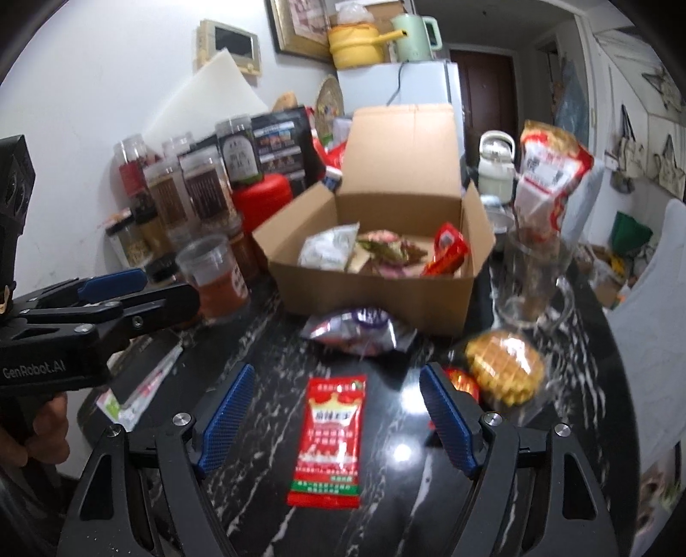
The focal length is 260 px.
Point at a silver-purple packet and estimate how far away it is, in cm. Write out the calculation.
Location: (355, 328)
Edge pixels: (300, 332), (416, 332)
Span in pixels = 416 - 300 = 116 px
Actual span ≈ 12.4 cm
Depth = focal length × actual span / span in pixels = 260 × 12.4 / 116 = 27.8 cm
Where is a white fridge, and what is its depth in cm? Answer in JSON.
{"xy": [398, 82], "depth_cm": 79.4}
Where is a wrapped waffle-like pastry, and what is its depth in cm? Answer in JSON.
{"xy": [504, 371], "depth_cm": 19.7}
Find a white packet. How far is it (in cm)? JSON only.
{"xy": [328, 248], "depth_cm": 32.3}
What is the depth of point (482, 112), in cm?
257.2
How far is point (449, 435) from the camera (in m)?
0.078
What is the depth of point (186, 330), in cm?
36.5
